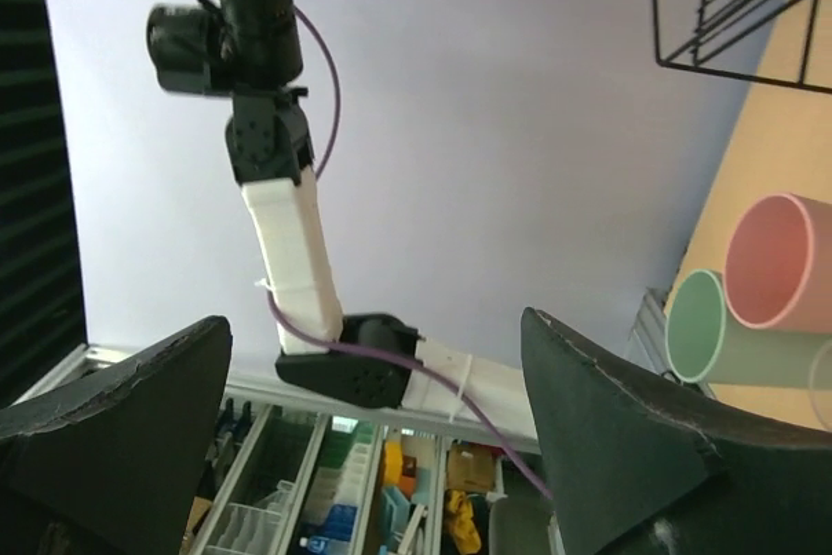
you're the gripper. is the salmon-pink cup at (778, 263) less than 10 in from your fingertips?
No
